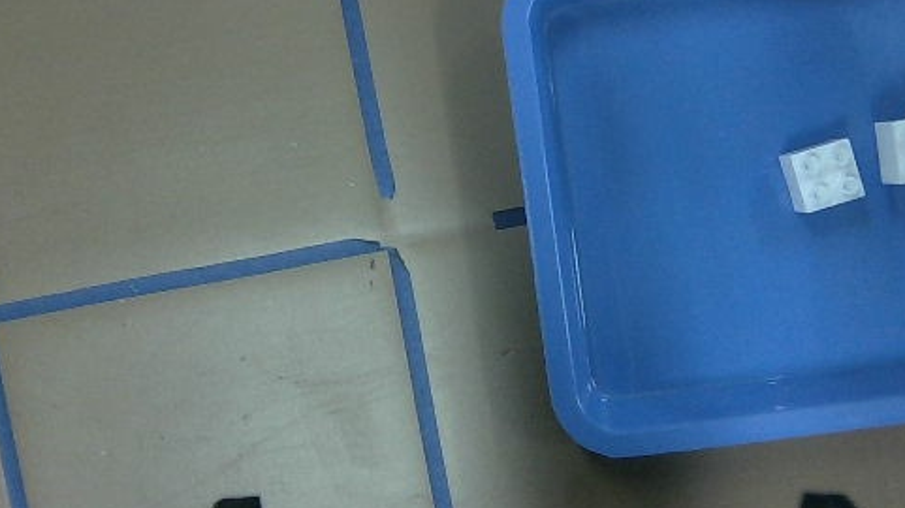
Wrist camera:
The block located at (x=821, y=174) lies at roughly 45.7 centimeters from the camera.
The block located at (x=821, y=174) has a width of 3.7 centimeters.
